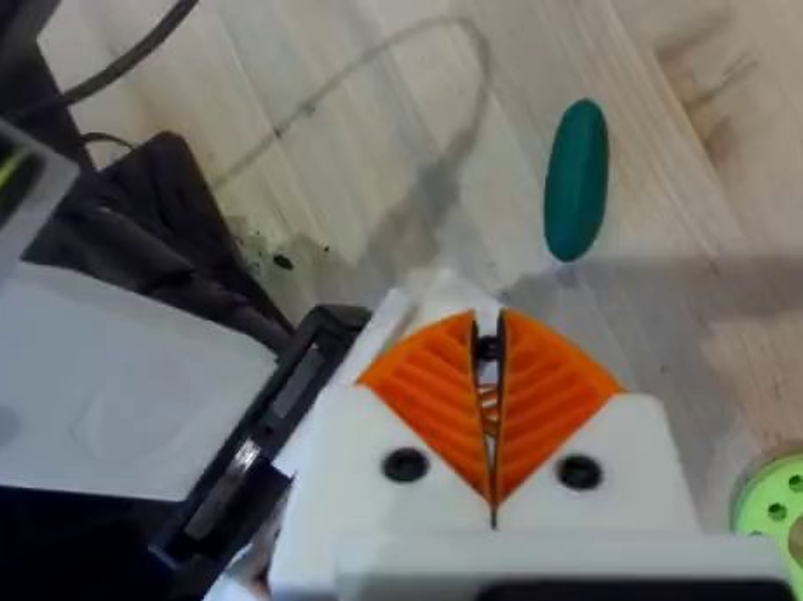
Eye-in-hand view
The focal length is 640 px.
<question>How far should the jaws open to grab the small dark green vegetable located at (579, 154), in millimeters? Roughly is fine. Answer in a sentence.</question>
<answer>The estimated width of the small dark green vegetable located at (579, 154) is 33 millimetres.</answer>
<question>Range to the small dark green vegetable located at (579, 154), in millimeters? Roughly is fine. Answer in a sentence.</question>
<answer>From the viewpoint of this photo, the small dark green vegetable located at (579, 154) is 349 millimetres away.</answer>
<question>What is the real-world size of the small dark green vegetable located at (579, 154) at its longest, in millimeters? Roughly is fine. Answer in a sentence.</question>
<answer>Physically, the small dark green vegetable located at (579, 154) is about 90 millimetres in length.</answer>
